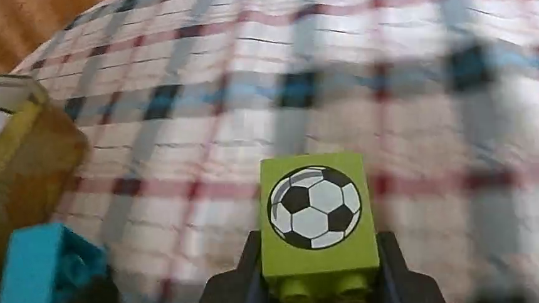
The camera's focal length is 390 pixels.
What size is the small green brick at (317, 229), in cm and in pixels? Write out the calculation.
Actual span ≈ 4.6 cm
Edge pixels: (312, 154), (322, 302)
Apparent span = √((322 - 312)² + (302 - 154)²) = 148 px
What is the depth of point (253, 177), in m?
0.159
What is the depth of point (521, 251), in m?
0.111
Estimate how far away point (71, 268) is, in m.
0.125
